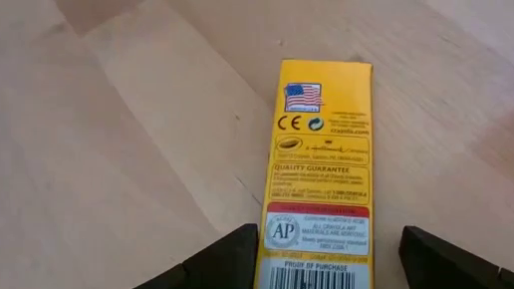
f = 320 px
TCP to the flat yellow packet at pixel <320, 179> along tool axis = 1.1 centimeters
